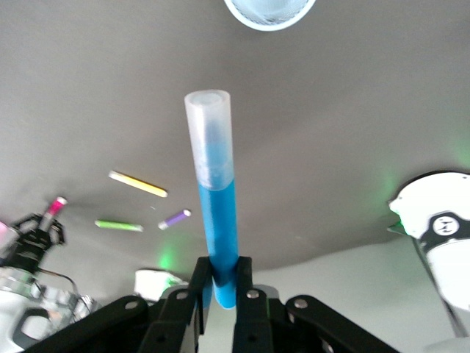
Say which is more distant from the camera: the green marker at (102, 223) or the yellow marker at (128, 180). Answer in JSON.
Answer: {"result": "green marker"}
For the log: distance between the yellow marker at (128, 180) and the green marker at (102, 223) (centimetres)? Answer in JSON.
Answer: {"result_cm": 27.2}
